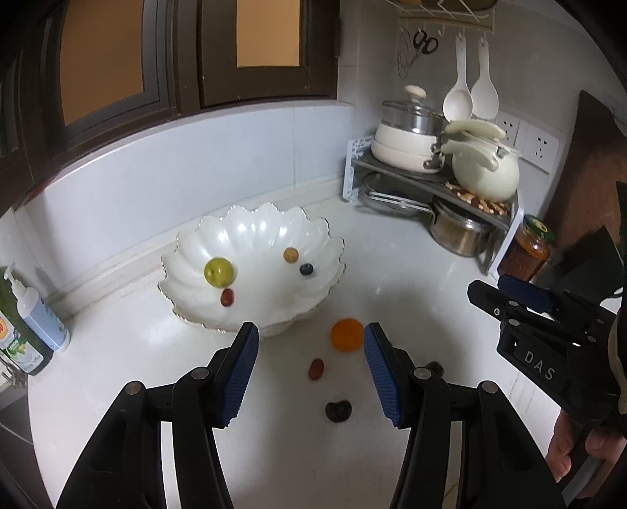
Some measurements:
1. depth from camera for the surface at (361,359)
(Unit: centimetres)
~29.6 centimeters
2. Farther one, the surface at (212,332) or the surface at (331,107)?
the surface at (331,107)
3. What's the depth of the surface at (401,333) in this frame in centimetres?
~32.4 centimeters
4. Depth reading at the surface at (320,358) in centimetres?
~29.8 centimeters
